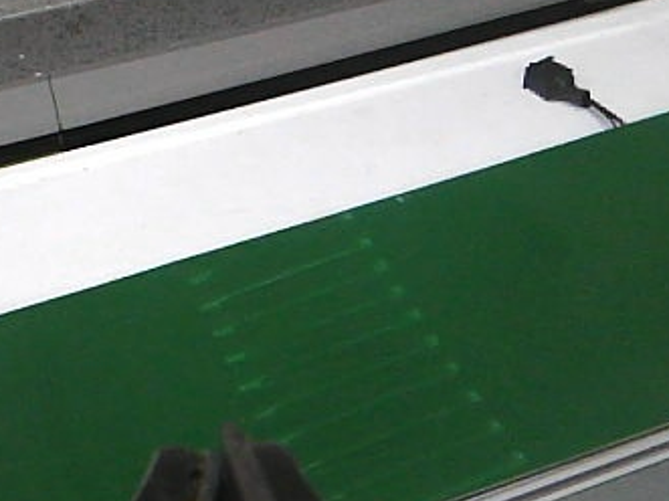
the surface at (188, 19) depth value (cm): 55.0
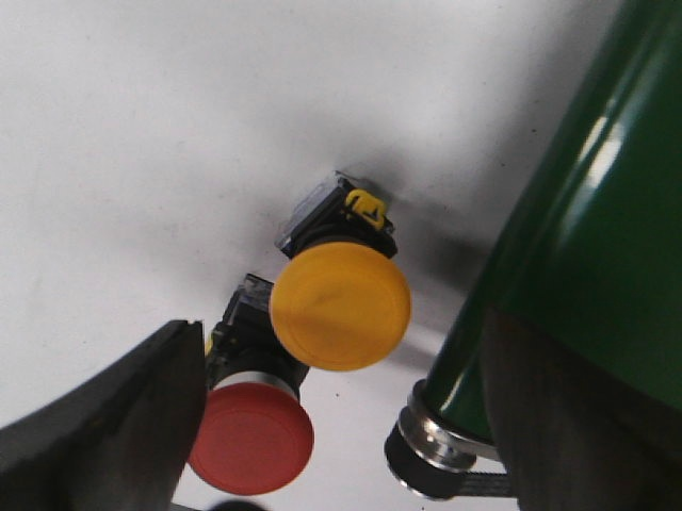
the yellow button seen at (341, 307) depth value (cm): 14.0
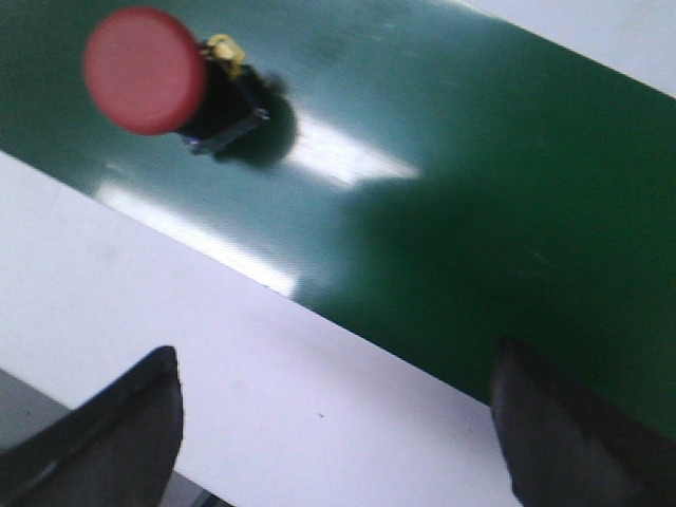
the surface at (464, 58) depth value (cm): 21.5
